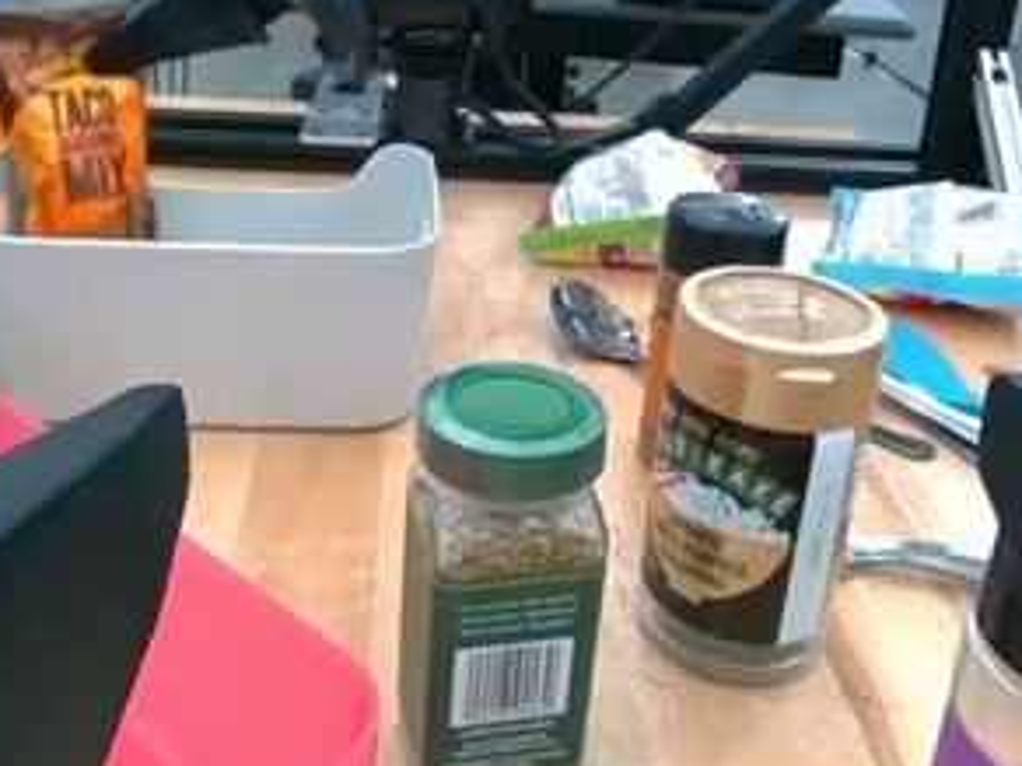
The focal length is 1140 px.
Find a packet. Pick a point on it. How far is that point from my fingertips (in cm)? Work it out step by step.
Where the fingertips would meet: pixel (576, 418), depth ≈ 11.0 cm
Packet: pixel (71, 148), depth ≈ 48.5 cm
Ahead = object depth − fingertip depth = 48.5 − 11.0 = 37.5 cm
Right of the fingertips ≈ -18.1 cm
Down from the fingertips ≈ -5.0 cm
Total distance = √(ahead² + right² + down²) = √(37.5² + (-18.1)² + (-5.0)²) = 41.9 cm
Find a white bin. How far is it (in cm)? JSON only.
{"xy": [232, 292], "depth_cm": 42.1}
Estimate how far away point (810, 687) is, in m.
0.331
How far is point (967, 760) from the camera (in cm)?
23.1
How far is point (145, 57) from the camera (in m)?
0.510
